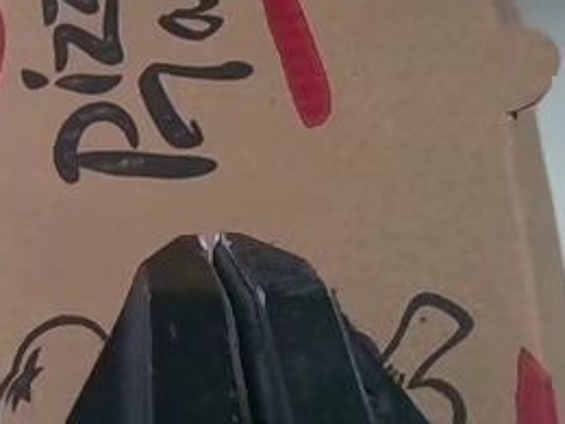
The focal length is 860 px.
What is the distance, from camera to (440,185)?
122 mm

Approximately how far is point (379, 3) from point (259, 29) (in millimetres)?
20

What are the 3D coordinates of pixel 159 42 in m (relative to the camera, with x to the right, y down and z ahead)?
(-0.022, -0.031, 0.154)

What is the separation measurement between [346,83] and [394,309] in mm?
38

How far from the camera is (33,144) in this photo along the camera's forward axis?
0.500 ft

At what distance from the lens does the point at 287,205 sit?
0.423 feet

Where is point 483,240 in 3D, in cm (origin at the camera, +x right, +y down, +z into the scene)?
(2.5, 0.4, 11.6)

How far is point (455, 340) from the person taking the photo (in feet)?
0.366

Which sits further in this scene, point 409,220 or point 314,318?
point 409,220

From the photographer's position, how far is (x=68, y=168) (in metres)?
0.147

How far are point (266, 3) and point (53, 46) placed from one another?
4.4 cm

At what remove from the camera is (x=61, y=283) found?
0.135 m

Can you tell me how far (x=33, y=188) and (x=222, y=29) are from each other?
43mm

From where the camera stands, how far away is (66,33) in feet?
0.535

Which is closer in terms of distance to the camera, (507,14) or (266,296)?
(266,296)

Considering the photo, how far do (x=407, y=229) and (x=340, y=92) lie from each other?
0.026 metres

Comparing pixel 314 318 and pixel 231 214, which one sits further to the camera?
pixel 231 214

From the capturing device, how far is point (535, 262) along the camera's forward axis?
11.4cm

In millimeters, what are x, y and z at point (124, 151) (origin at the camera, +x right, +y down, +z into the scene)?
(-27, -10, 144)

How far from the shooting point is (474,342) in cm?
11.1

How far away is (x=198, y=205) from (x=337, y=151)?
2.3cm
